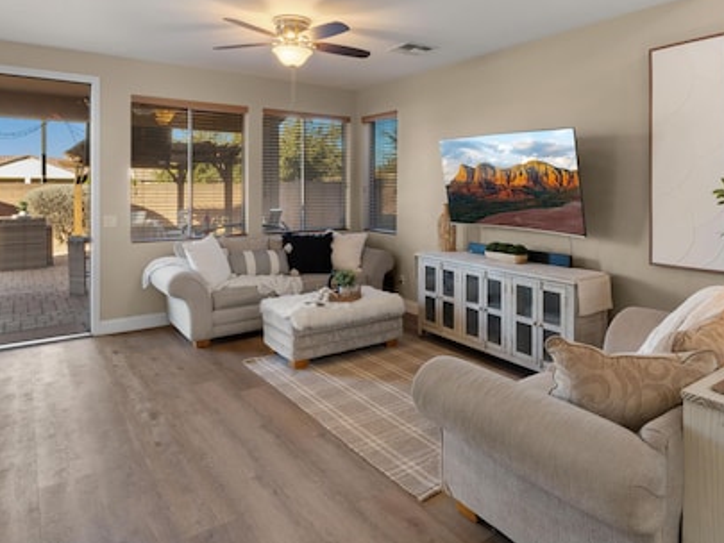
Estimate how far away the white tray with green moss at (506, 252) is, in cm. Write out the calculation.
Opposite edges: (484, 248), (527, 256)
Physical size ≈ 37.6 cm
Apparent size = √((527 − 484)² + (256 − 248)²) = 44 px
Focal length ≈ 530 px
Distance = focal length × physical size / apparent size = 530 × 37.6 / 44 = 452.9 cm
